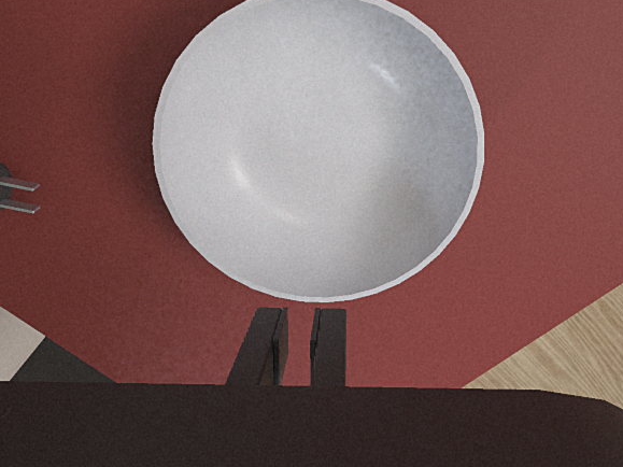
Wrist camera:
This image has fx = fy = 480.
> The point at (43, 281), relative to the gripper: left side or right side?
left
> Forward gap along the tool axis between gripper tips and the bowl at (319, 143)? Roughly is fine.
approximately 15 centimetres
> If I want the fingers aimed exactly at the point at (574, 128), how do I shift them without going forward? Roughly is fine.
right: 13 centimetres, up: 3 centimetres
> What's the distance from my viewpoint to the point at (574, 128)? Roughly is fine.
approximately 25 centimetres
